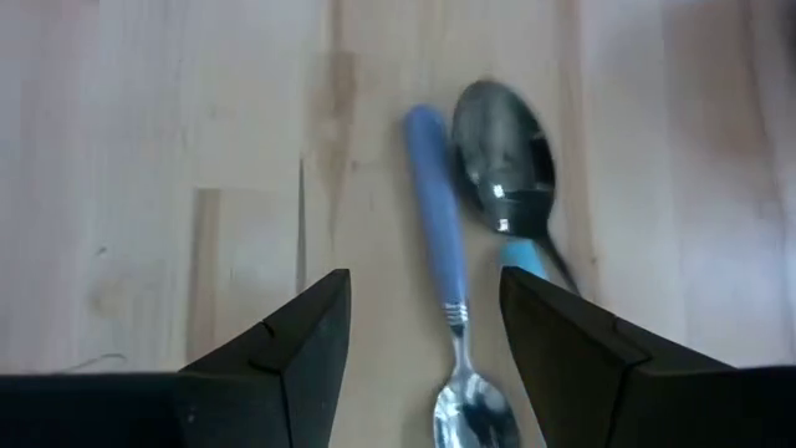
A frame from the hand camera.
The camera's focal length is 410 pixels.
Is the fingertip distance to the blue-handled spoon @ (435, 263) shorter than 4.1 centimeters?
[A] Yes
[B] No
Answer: B
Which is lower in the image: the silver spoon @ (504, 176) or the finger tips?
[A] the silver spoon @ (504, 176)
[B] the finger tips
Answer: B
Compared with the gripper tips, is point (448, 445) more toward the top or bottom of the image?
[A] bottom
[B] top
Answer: A
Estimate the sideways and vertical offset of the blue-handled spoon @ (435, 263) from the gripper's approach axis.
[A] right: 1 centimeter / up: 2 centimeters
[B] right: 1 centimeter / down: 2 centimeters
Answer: B
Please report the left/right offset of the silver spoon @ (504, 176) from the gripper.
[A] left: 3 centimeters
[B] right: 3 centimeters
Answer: B
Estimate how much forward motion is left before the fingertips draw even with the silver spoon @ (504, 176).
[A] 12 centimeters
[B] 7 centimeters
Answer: B
